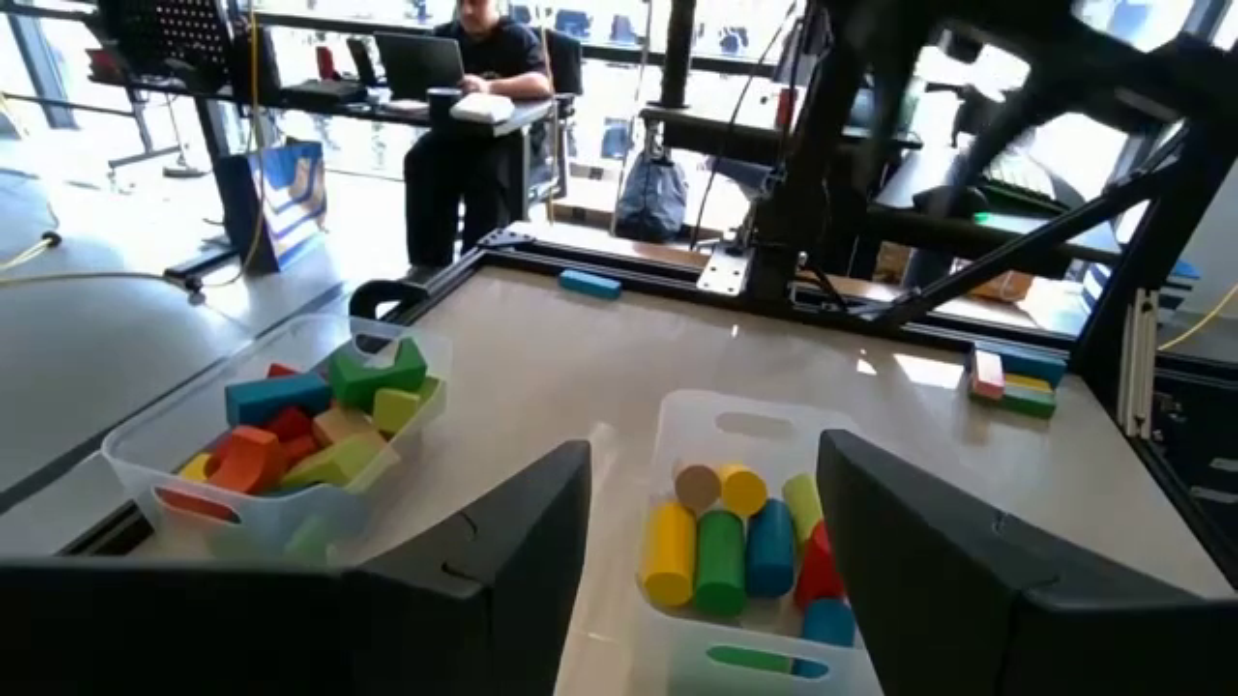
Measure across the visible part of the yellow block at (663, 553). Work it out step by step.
Real size ≈ 3.1 cm
Endpoints: (645, 551), (695, 557)
Apparent size = sqrt((695 - 645)^2 + (557 - 551)^2) = 50 px
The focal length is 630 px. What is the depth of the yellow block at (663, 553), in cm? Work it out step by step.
Depth = focal length * real size / apparent size = 630 * 3.1 / 50 = 39.1 cm
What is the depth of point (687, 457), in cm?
43.7
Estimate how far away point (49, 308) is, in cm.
237.2
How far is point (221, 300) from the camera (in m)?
2.52
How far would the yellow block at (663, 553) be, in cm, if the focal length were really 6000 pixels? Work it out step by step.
Depth = focal length * real size / apparent size = 6000 * 3.1 / 50 = 372.0 cm
